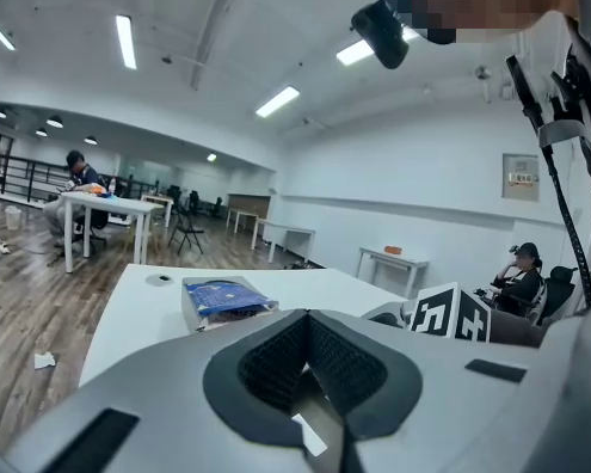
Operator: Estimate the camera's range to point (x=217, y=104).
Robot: 11.4 ft
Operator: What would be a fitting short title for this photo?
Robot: Gripper above a white table
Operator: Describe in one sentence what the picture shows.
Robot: A wrist or gripper camera looks past dark gripper jaws at a white table holding a blue packet, in a large white-walled room with other tables and people seated in the background.
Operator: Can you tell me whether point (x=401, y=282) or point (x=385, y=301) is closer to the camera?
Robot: Point (x=385, y=301)
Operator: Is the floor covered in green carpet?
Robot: No, it looks like wood planks.
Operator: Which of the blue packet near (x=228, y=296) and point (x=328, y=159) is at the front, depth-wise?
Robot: The blue packet near (x=228, y=296)
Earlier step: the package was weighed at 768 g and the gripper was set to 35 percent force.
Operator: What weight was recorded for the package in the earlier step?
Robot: 768 g
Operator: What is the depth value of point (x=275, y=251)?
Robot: 14.2 ft
